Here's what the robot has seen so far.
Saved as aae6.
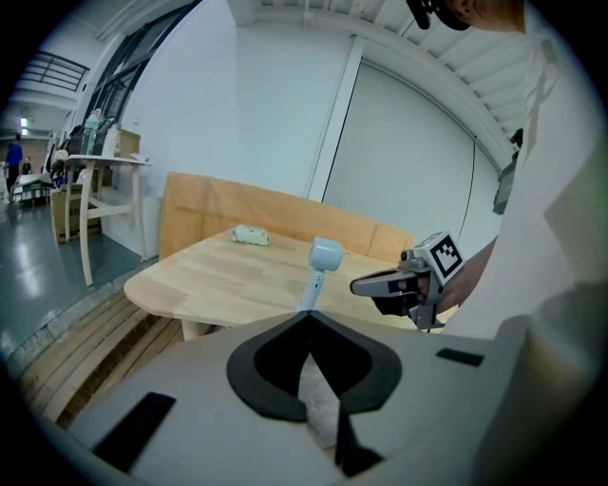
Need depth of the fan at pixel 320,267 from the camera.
around 265 mm
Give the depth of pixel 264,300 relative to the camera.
around 314 mm
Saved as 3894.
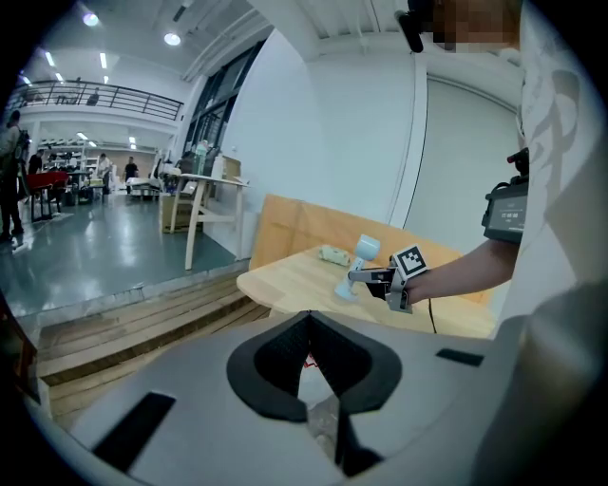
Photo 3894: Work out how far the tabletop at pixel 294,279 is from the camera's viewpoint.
around 490 mm
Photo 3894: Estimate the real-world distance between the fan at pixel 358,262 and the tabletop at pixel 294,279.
around 234 mm
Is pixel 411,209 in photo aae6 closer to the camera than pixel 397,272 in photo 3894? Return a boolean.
false
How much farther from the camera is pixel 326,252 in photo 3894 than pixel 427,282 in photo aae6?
548 mm
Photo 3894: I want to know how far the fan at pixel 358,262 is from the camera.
around 361 mm
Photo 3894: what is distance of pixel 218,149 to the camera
around 951 mm
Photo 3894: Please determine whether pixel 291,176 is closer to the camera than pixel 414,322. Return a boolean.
false
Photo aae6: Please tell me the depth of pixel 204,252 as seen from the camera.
around 425 mm
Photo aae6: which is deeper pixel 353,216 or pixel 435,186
pixel 435,186
